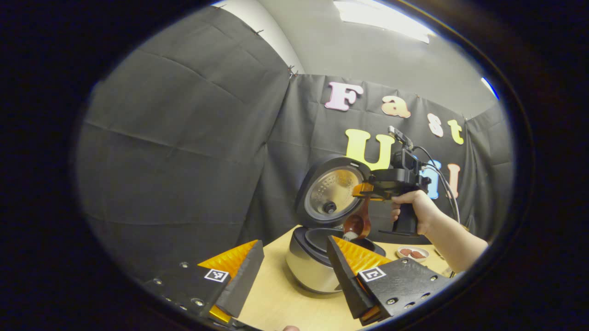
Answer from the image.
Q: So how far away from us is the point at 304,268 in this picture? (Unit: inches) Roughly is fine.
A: 10 in
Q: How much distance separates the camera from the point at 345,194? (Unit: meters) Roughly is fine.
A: 0.48 m
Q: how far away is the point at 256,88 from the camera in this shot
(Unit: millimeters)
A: 820 mm
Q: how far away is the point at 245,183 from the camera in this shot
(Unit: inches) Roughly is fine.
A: 33 in
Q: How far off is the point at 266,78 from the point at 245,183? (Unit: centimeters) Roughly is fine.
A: 87 cm
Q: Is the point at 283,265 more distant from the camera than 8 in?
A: yes
